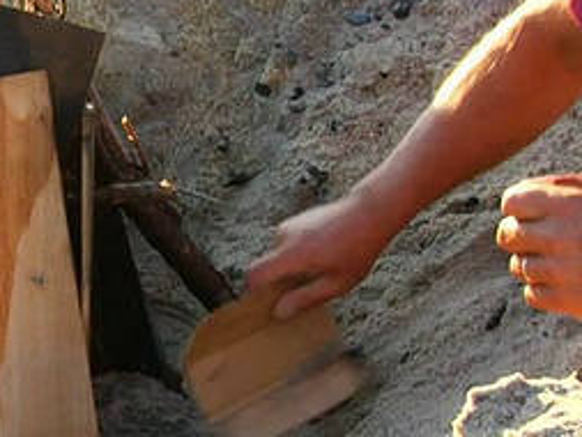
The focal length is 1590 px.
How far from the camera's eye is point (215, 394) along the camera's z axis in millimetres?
3275

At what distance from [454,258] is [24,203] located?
102 cm

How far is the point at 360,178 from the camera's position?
13.0ft

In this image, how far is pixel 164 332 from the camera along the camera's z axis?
3866mm

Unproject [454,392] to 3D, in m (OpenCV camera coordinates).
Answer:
(0.31, 0.33, 3.11)

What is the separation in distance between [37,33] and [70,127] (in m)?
0.24

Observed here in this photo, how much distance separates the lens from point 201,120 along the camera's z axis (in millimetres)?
4338

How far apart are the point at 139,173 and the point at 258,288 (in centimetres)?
50

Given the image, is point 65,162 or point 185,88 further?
point 185,88

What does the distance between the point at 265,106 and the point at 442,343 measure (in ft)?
3.85

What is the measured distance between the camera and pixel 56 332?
318cm

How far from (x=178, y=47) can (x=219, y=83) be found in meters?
0.17

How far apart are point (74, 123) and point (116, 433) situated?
2.27 feet

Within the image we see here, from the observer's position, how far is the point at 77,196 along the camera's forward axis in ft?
11.3

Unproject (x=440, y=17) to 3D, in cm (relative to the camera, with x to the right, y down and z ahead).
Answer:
(40, -54, 426)

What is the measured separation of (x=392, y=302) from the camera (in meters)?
3.66

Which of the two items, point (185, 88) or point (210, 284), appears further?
point (185, 88)

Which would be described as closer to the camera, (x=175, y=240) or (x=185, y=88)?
(x=175, y=240)

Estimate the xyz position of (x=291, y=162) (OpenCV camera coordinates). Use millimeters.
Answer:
(0, -146, 4117)

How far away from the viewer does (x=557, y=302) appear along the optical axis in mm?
2472

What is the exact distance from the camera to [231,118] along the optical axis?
4.33m
